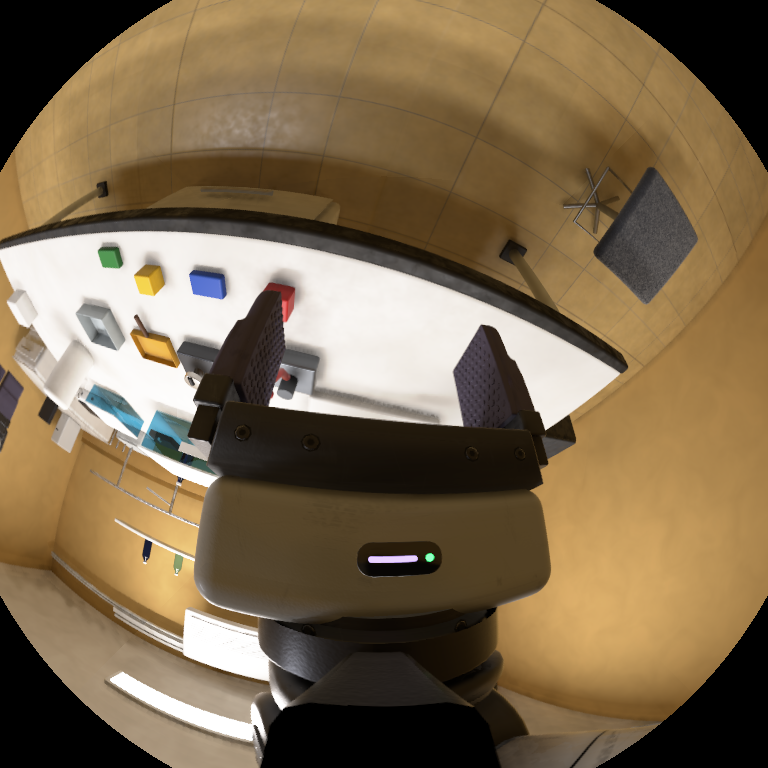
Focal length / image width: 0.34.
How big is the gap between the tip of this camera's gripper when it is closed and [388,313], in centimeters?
41.6

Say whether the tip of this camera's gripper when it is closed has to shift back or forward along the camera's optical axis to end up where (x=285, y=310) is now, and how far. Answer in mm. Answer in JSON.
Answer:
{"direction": "forward", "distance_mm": 343}

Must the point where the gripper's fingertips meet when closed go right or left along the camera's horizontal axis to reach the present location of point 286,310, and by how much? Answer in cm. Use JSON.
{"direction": "left", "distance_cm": 18.5}

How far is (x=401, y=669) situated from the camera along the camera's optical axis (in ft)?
0.05

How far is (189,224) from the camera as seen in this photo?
0.35 metres

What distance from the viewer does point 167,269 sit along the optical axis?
42.7cm

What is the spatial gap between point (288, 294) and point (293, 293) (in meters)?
0.02

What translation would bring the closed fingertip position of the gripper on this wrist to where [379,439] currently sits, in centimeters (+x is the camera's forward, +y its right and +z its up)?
(-6.3, 0.2, -3.9)

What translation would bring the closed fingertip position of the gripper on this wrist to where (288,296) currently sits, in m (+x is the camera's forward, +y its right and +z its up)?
(0.331, -0.178, 0.141)

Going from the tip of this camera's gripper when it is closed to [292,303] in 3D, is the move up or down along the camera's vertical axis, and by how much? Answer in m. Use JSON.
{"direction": "up", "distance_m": 0.138}

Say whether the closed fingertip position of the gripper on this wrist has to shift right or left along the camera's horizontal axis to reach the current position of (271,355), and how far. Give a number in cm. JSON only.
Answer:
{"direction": "left", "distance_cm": 4.7}

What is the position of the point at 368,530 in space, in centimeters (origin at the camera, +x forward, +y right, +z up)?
(5.1, -0.3, -3.2)

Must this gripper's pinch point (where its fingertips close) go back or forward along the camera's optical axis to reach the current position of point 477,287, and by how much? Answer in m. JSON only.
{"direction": "forward", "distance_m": 0.326}

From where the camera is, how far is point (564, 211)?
2.952 ft

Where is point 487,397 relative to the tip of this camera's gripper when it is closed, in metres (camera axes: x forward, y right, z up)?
(-0.020, 0.048, -0.030)

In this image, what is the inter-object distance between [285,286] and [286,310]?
0.05 meters

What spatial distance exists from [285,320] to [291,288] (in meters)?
0.07

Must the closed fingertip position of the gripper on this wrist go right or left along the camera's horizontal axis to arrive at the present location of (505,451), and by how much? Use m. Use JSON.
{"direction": "right", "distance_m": 0.039}

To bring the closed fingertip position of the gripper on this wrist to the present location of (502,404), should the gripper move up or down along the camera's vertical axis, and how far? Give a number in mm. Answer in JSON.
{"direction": "down", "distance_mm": 33}

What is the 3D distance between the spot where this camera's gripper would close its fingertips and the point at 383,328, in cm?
44.2
